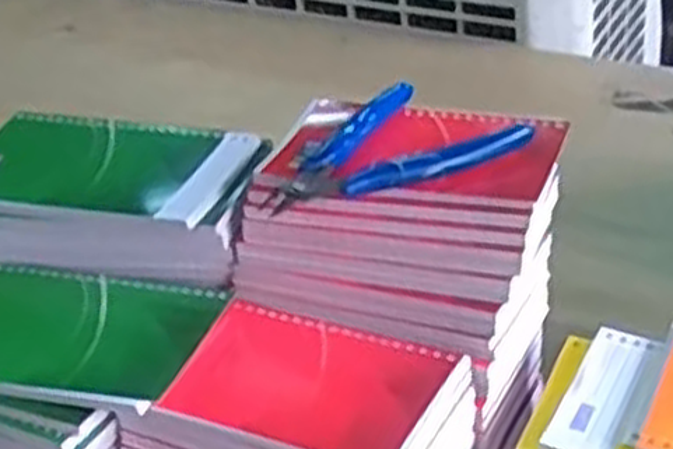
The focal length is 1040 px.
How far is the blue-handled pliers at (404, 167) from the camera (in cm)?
47.9
